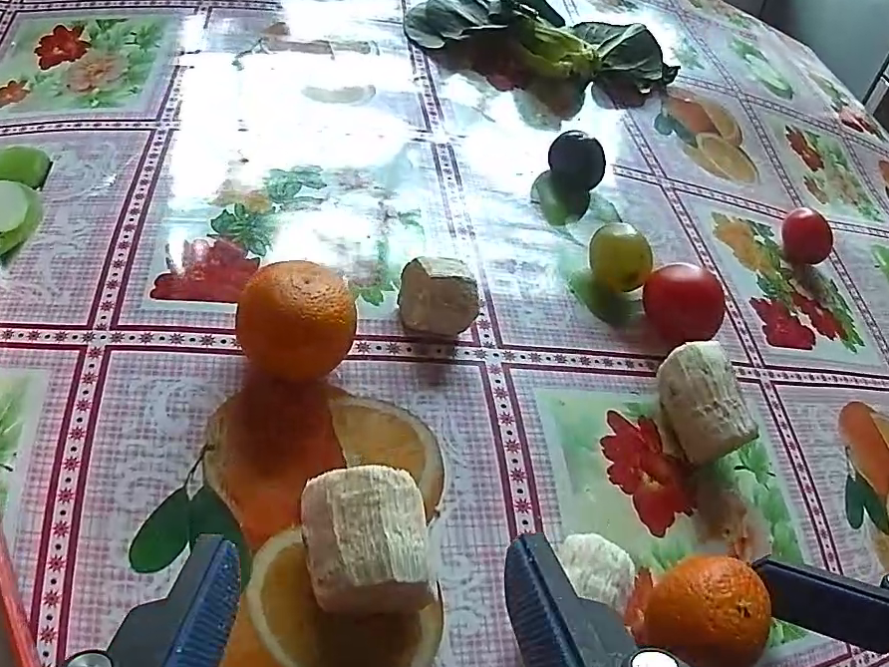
**Question:** Before the grasp: does the pale cut chunk fit within a 1 cm grip aperture?
**Answer:** no

**Question:** How far into the scene is the pale cut chunk, counting from the camera?
**Answer:** 12.7 cm

**Question:** Is the dark plum or is the green fruit the farther one from the camera?
**Answer:** the dark plum

